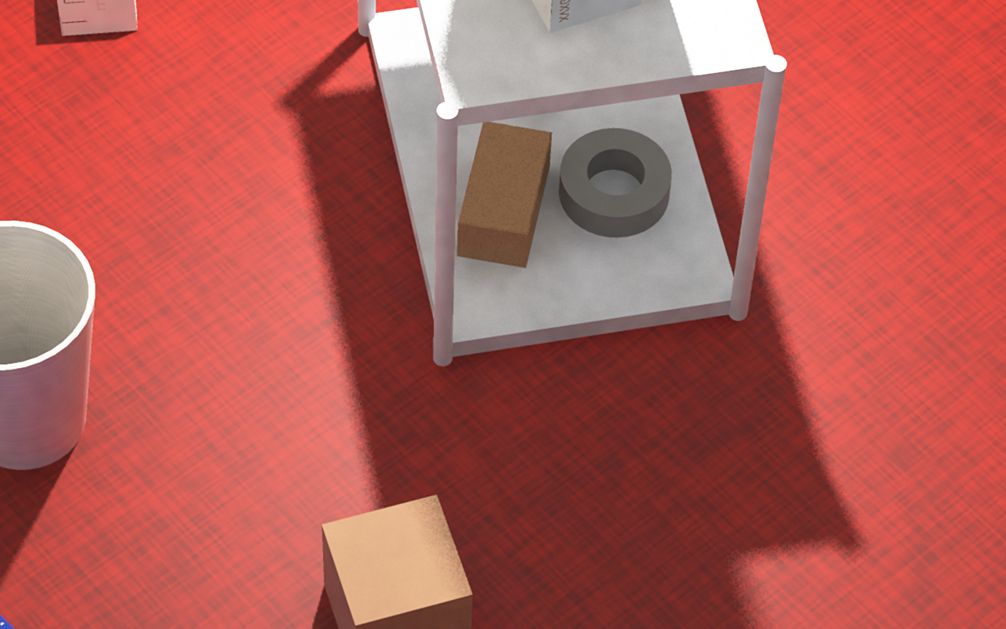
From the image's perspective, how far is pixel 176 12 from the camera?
6.097 feet

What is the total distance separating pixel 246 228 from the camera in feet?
5.81

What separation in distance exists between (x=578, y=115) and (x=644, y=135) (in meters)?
0.05

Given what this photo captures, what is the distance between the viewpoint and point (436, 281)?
5.452 feet

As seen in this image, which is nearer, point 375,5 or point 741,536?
point 741,536

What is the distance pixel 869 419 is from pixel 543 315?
7.22 inches

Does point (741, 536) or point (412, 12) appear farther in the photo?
point (412, 12)

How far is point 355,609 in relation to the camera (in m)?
1.57

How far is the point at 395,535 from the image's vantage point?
1.59 meters

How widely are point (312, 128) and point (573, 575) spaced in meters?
0.32

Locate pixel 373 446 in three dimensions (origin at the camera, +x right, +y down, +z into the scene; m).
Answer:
(-0.068, 0.070, 1.693)

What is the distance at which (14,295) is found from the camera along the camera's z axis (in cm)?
166.6

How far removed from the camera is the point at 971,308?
1754 millimetres

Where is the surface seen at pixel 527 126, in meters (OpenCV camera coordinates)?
(0.014, -0.105, 1.800)

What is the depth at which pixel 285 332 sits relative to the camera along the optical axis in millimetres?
1733

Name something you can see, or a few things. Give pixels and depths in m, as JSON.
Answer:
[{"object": "block", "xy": [396, 570], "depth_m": 1.582}]

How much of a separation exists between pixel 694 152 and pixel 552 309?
13.4cm
